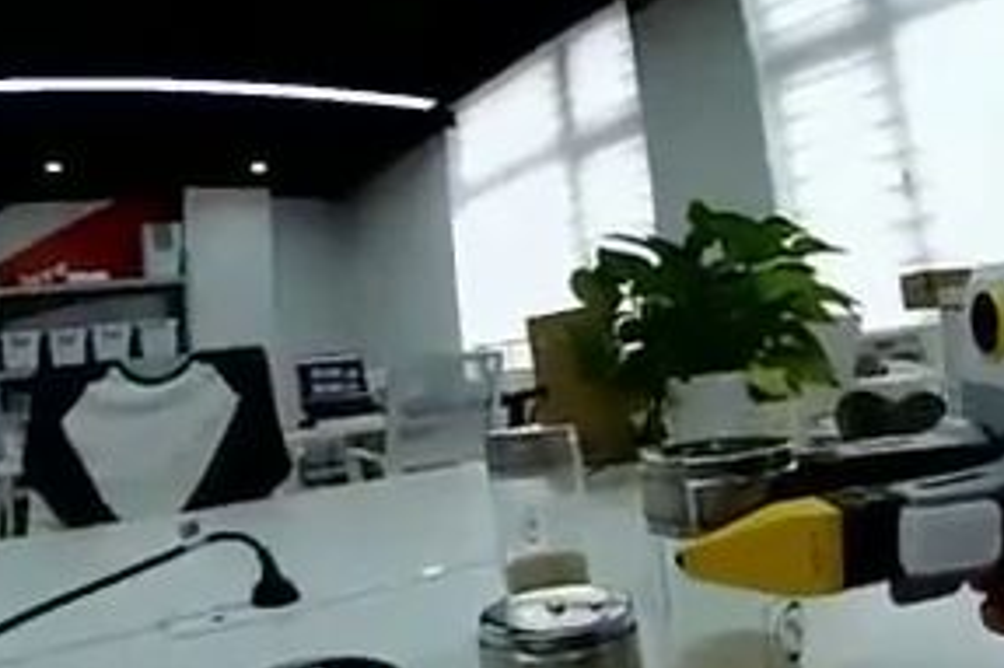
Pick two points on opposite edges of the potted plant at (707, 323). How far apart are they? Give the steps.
Actual size ≈ 35.8 cm
Opposite edges: (586, 364), (825, 284)
Apparent size = √((825 - 586)² + (364 - 284)²) = 252 px
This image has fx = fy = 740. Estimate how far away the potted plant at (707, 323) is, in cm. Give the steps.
Distance = focal length · actual size / apparent size = 740 · 35.8 / 252 = 105.1 cm
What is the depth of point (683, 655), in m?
0.238
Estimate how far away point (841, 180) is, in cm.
246.3
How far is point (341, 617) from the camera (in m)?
0.478
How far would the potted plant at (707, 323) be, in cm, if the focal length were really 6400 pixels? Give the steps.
Distance = focal length · actual size / apparent size = 6400 · 35.8 / 252 = 909.2 cm
